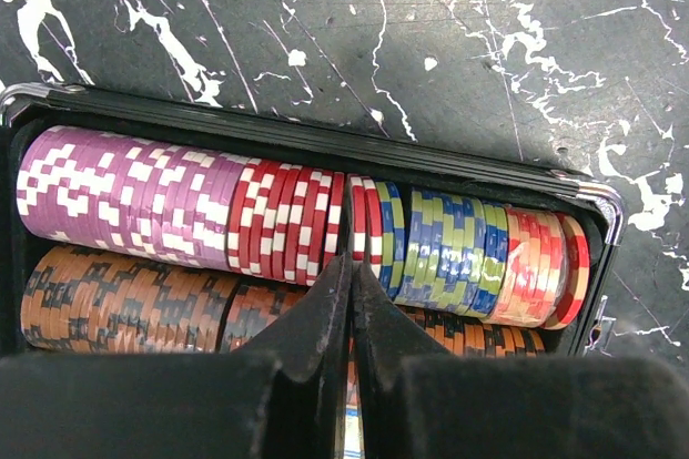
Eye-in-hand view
Sideways move to line up with the red-and-white chip @ (576, 242), please. Write numbers in words.
right by seventy millimetres

Give me the depth of the red-and-white chip @ (576, 242). Write numbers in words.
one hundred forty-seven millimetres

